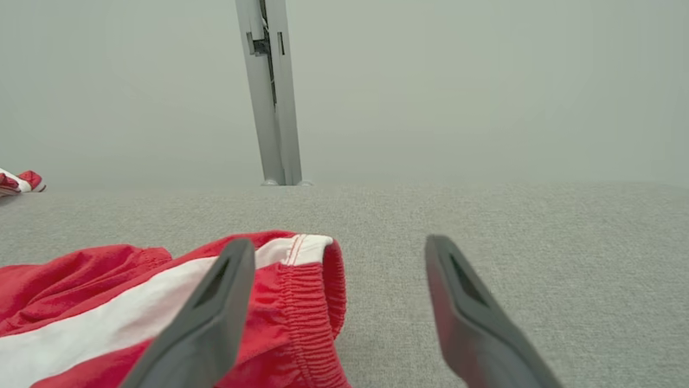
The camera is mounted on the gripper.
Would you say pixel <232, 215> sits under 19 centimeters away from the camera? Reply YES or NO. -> NO.
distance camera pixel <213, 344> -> 7.9 centimeters or so.
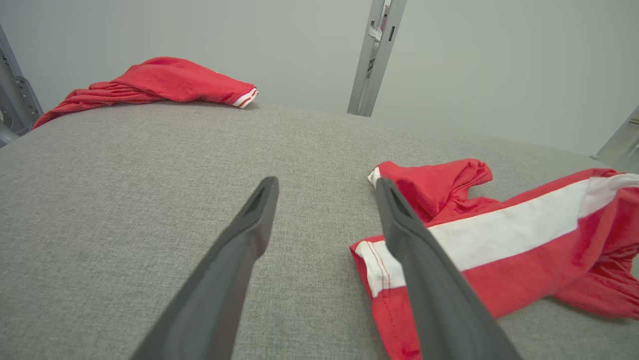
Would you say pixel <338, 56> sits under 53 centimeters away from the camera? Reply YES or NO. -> NO.
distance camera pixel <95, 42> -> 62.9 centimeters or so.
